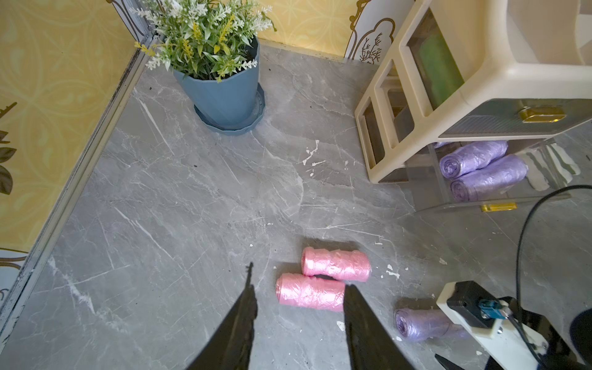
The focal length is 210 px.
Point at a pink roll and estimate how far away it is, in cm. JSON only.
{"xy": [342, 265], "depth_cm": 30.8}
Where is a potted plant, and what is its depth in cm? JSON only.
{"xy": [208, 48], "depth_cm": 25.5}
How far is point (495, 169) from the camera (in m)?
0.294
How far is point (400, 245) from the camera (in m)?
0.363
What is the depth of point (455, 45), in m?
0.198
